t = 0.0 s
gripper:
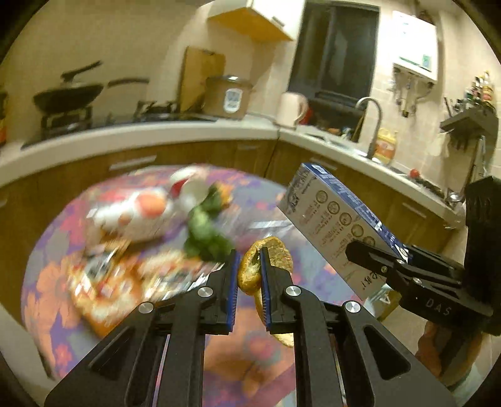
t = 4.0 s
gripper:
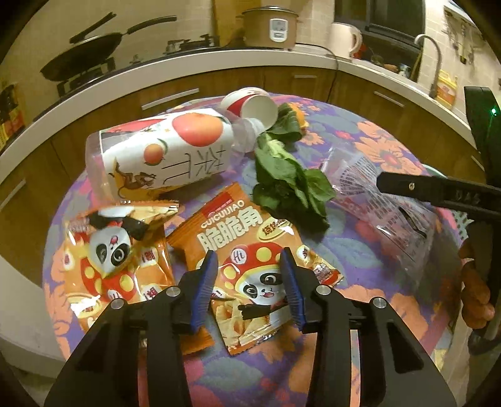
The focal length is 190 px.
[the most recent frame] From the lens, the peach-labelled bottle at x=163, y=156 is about 12.9 centimeters away.
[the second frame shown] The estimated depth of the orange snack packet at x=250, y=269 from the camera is 12.0 centimeters.
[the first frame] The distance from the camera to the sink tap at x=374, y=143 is 99.3 centimeters.
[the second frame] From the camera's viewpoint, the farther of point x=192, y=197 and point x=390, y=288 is point x=192, y=197.
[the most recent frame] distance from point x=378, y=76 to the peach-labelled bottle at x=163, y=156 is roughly 86.7 centimeters
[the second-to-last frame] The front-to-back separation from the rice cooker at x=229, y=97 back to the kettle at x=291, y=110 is 19.7 centimeters.
